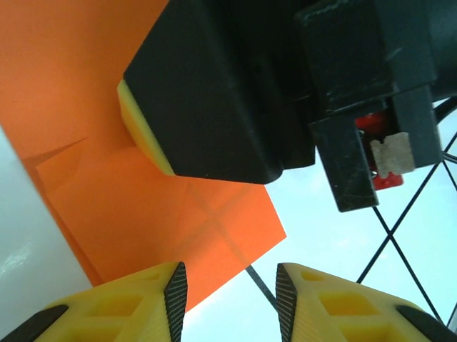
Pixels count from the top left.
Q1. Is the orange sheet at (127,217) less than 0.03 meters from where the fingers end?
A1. no

